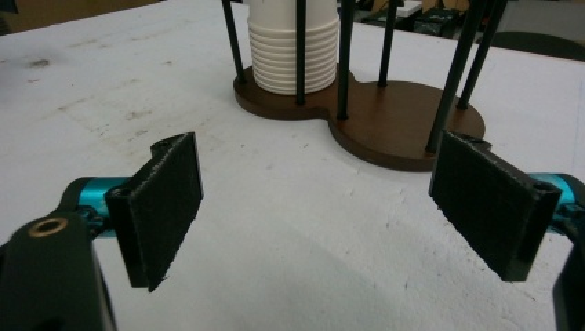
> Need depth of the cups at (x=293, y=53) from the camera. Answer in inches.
8.6 in
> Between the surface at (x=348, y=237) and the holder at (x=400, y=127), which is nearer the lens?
the surface at (x=348, y=237)
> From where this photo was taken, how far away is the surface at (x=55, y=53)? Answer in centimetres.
37.7 cm
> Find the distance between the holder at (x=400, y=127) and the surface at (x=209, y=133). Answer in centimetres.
13.8 cm
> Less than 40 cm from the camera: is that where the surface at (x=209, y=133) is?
yep
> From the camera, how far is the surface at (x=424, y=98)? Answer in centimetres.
23.0 cm
